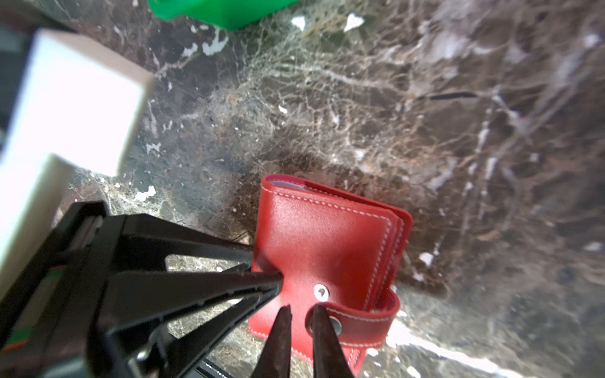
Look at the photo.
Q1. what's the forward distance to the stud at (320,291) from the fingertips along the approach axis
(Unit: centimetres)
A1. 1.9 cm

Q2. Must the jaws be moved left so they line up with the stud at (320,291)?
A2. No

